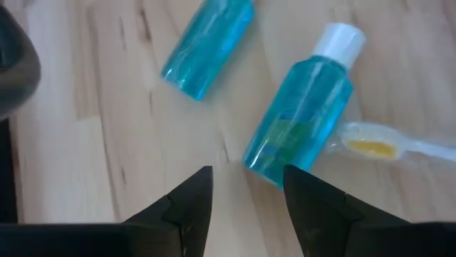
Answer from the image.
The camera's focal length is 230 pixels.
**Question:** If you stood opposite the camera facing the lens, which side is the white cap @ (340,43) on, left or right?
**Answer:** Left.

**Question:** If the photo is cropped starting at the upper edge, would the white cap @ (340,43) be removed before the teal bottle @ (311,100)?
**Answer:** Yes.

**Question:** Suppose the image is rotated 180 degrees. Which of the teal bottle @ (311,100) or the white cap @ (340,43) would end up nearer the bottom edge?
**Answer:** The white cap.

**Question:** Hit the teal bottle @ (311,100) sideways toward the farthest side edge of the frame. Which way is that, left or right?
**Answer:** Left.

